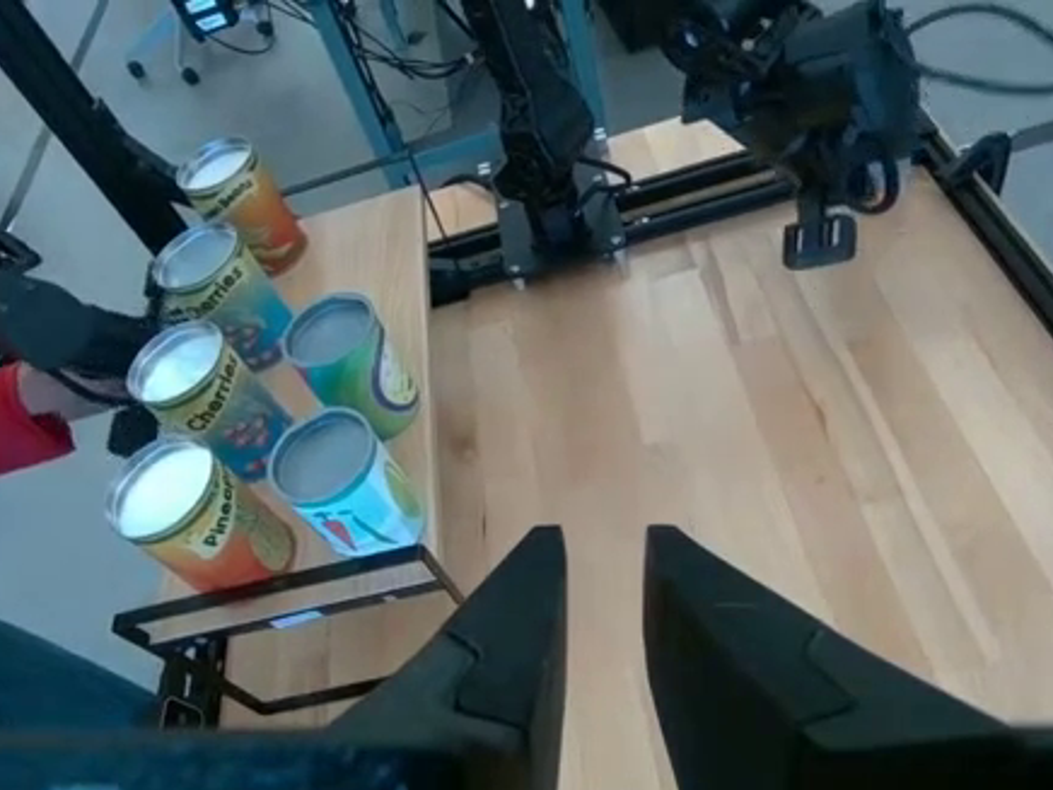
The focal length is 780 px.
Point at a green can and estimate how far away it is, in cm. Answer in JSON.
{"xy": [339, 351], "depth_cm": 49.1}
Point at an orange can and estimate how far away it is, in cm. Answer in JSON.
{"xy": [225, 182], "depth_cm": 61.8}
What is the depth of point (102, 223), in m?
2.887
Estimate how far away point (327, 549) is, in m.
0.504
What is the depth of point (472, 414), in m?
0.737
